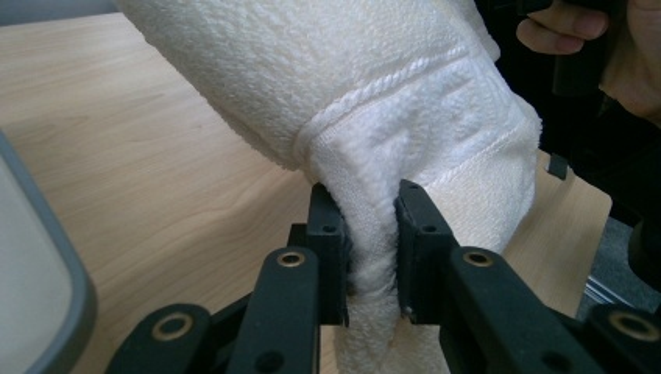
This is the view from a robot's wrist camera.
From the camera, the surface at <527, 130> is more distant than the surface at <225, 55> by 7.1 cm.
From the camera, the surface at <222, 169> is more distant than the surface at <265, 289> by 23.2 cm.
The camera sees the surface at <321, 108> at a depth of 8.4 cm.
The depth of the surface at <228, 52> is 7.8 cm.
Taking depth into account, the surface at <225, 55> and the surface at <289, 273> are 5.2 cm apart.
